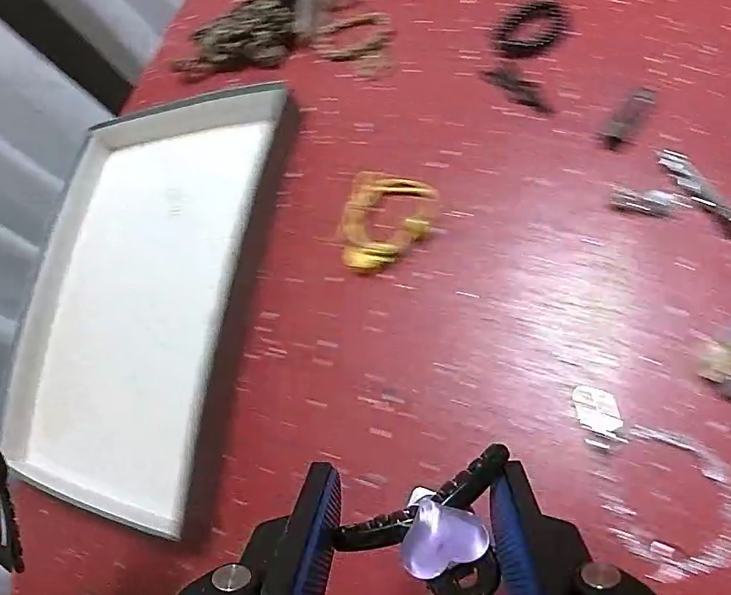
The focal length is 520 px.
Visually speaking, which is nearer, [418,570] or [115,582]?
[418,570]

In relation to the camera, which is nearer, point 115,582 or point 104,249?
point 115,582

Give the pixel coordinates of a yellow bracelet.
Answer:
(385, 226)

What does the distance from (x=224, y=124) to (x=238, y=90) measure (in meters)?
0.037

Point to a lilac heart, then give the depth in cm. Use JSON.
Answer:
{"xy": [447, 536], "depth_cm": 9.4}

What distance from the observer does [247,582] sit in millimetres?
71

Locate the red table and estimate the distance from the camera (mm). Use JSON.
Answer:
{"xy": [596, 276], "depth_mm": 251}

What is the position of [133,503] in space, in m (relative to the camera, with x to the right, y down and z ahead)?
(-0.152, 0.128, 0.295)

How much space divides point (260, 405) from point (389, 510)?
9.6 centimetres

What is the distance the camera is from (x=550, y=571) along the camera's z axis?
69 millimetres

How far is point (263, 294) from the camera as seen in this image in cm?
31.5

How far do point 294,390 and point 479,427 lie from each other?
0.342ft

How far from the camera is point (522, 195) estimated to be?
0.920ft

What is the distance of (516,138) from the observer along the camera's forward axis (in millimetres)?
295

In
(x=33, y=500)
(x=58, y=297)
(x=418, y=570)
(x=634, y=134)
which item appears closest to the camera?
(x=418, y=570)

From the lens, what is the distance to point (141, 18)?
638 mm

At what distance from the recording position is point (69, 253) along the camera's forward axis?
0.397 meters

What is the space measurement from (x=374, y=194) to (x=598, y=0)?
23.0cm

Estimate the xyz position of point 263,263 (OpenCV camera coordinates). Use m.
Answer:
(-0.063, -0.022, 0.320)

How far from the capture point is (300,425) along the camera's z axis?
278mm
